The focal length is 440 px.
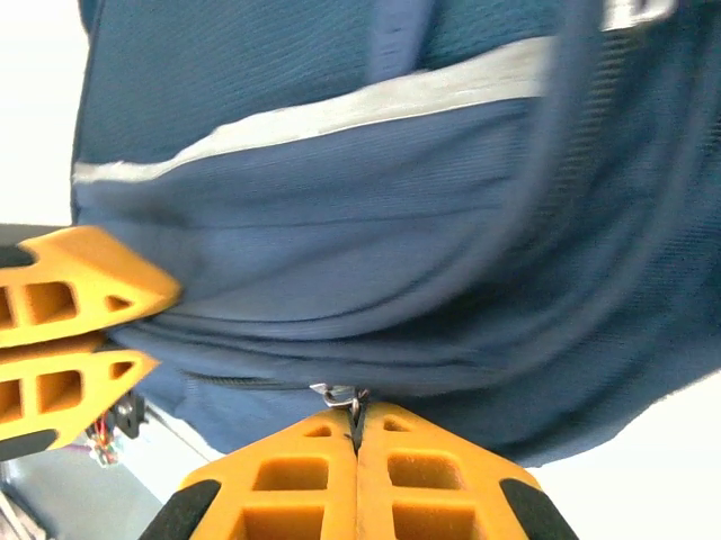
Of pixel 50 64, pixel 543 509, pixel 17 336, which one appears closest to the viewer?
pixel 543 509

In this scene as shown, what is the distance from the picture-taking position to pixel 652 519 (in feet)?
0.582

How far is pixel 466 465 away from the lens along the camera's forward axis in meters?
0.067

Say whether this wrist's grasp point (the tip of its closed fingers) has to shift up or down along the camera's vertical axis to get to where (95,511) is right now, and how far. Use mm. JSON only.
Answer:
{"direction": "down", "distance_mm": 264}

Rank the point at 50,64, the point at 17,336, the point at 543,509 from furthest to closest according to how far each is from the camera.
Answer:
the point at 50,64
the point at 17,336
the point at 543,509

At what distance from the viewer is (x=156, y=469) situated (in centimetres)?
42.2

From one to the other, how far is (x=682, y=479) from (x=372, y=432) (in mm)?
162

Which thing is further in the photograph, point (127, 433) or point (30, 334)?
point (127, 433)

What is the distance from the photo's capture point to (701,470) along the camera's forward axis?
0.165 meters

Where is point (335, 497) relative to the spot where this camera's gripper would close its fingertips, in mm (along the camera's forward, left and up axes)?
(-35, 5, 5)

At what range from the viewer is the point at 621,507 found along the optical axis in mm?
184

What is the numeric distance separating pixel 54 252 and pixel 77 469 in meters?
0.582

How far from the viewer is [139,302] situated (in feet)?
0.390

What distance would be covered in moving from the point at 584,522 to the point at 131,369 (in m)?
0.198

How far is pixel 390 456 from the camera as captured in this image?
70 mm

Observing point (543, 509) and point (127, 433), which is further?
point (127, 433)

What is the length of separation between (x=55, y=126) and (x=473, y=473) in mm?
525

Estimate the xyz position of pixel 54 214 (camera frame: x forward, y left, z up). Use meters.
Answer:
(0.472, 0.333, 0.059)

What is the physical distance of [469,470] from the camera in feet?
0.214

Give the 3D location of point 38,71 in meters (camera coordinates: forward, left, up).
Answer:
(0.439, 0.326, 0.199)

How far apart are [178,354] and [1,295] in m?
0.043

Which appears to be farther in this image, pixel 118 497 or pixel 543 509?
pixel 118 497

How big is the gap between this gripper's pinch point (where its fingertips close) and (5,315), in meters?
0.090

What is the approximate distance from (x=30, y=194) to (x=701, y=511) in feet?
2.106

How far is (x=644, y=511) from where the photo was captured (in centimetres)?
17.9

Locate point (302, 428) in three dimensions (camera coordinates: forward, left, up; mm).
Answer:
(80, 11, -29)

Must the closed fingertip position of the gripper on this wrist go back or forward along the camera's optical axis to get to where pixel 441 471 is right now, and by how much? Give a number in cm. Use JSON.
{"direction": "back", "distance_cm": 2.2}
